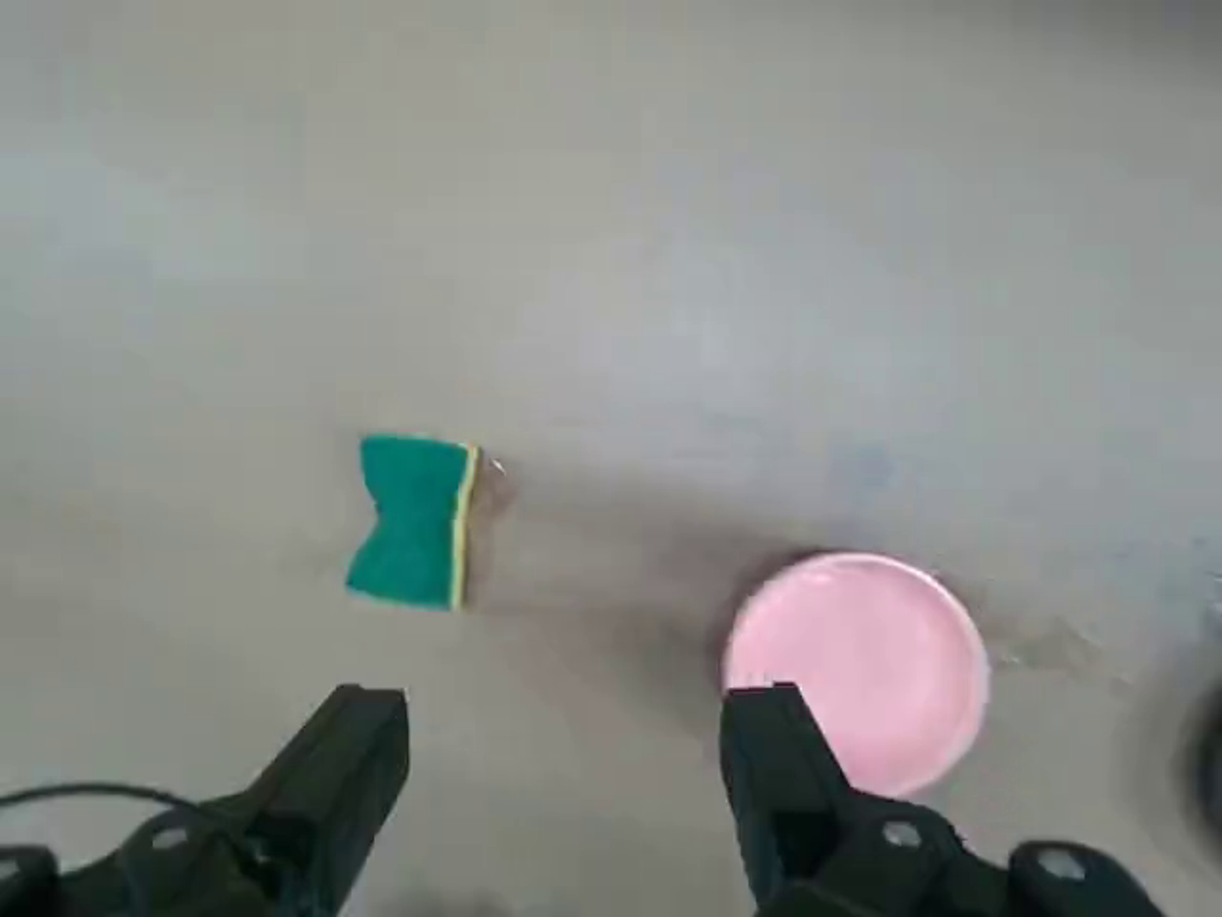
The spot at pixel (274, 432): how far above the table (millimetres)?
About 0mm

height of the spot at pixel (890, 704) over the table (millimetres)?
About 15mm

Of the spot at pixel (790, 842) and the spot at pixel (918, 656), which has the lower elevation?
The spot at pixel (918, 656)

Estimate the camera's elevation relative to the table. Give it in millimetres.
About 455mm

